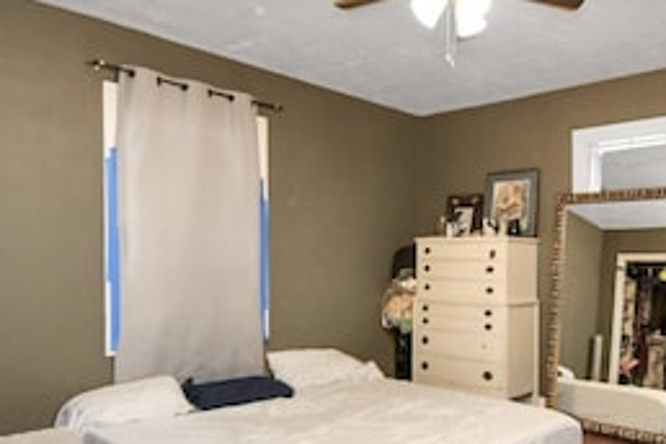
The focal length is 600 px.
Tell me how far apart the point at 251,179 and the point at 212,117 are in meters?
0.43

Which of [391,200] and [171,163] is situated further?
[391,200]

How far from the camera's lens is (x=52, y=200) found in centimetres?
348

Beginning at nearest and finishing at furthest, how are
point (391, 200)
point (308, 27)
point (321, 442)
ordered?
point (321, 442)
point (308, 27)
point (391, 200)

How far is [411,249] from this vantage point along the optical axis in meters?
4.91

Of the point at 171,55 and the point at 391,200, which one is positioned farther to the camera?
the point at 391,200

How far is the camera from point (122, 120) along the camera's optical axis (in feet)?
12.0

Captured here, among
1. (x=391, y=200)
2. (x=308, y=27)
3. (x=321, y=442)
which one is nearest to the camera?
(x=321, y=442)

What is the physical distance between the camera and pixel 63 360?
344cm

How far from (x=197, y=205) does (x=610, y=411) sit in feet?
9.43

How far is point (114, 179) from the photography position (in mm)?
3657

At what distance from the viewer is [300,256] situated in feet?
14.2

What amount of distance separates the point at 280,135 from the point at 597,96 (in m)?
2.19

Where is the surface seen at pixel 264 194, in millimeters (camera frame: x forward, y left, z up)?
(4201, 385, 162)

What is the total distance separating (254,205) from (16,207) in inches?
49.0

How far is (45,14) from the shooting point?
3.50 m

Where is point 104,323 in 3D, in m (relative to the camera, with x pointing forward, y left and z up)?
(3.59, 1.18, -0.58)

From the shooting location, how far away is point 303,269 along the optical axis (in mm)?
4345

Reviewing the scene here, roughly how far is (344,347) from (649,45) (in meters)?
2.91

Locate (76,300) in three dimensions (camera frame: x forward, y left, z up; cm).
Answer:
(351, 128, -44)

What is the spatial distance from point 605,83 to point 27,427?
12.9 feet

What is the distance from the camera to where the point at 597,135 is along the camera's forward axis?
388 centimetres

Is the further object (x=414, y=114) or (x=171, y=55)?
(x=414, y=114)
